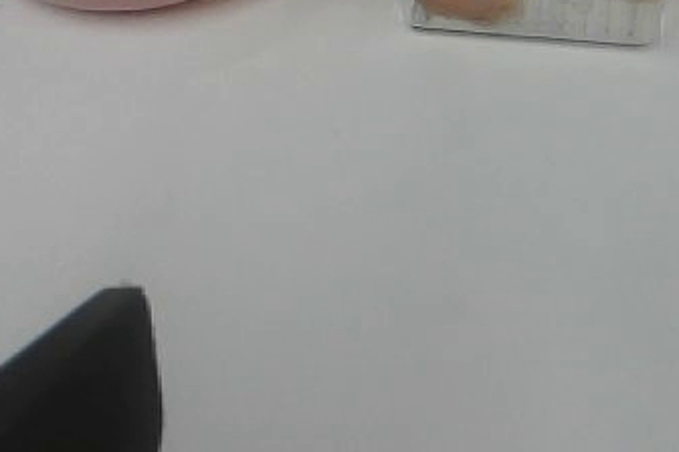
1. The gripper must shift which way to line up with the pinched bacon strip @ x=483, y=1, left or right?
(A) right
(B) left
(A)
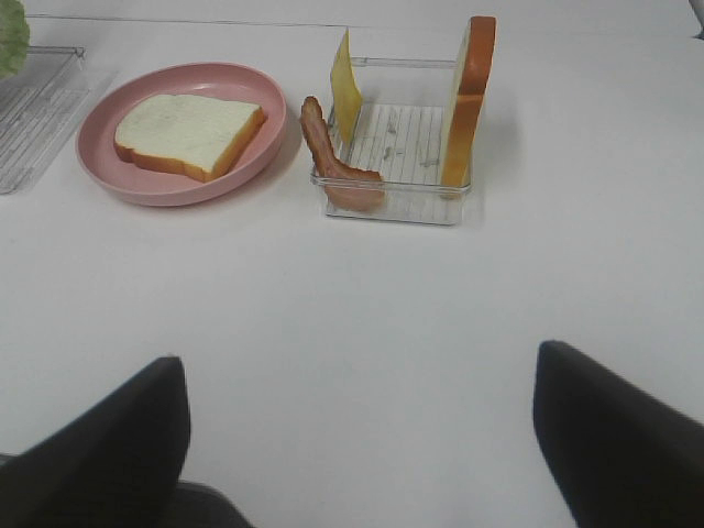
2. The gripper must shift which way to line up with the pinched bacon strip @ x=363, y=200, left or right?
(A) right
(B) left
(A)
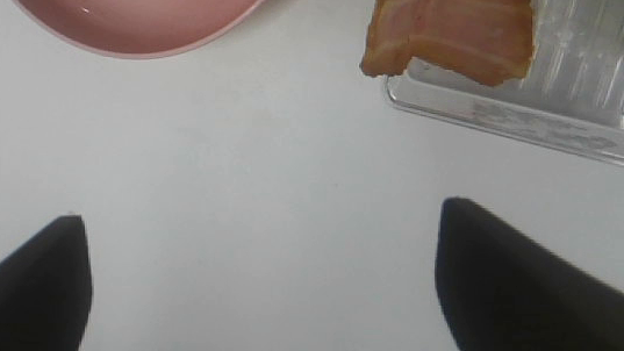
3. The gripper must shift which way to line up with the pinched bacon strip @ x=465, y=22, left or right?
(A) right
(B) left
(A)
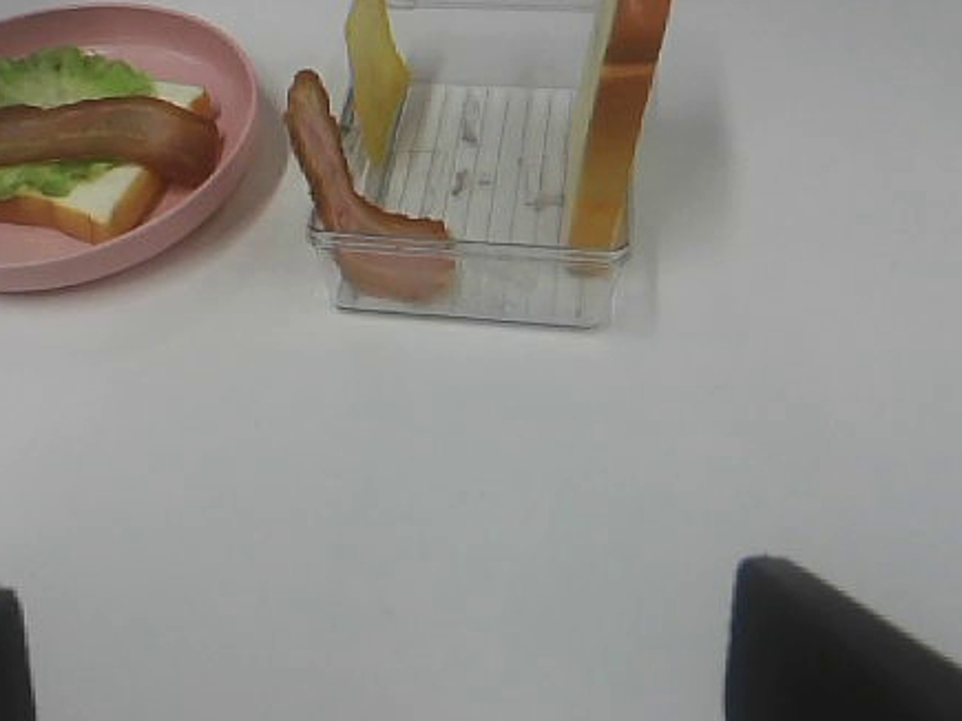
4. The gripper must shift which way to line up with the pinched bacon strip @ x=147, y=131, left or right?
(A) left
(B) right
(A)
